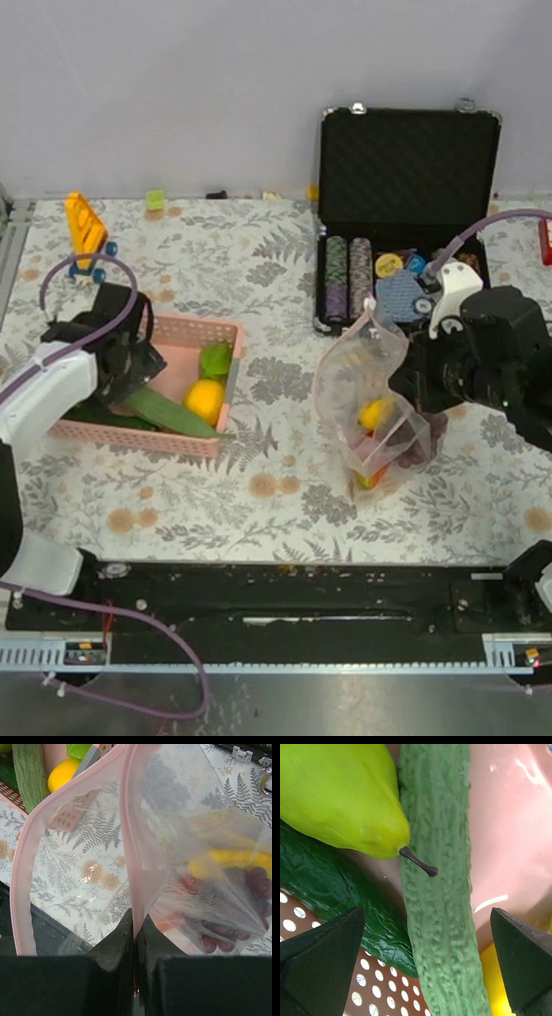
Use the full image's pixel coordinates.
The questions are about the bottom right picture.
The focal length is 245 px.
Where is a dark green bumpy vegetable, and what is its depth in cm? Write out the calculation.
Position in the image: (307, 874)
Opposite edges: (305, 906), (344, 856)
Apparent size = √((344 - 305)² + (906 - 856)²) = 63 px
Actual size ≈ 4.2 cm
Distance = focal length × actual size / apparent size = 245 × 4.2 / 63 = 16.3 cm
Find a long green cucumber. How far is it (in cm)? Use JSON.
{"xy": [438, 886], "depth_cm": 14.4}
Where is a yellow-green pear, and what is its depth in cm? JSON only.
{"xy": [331, 795], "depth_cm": 10.7}
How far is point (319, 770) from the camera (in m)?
0.104
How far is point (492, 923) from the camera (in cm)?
14.9
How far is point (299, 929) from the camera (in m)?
0.151
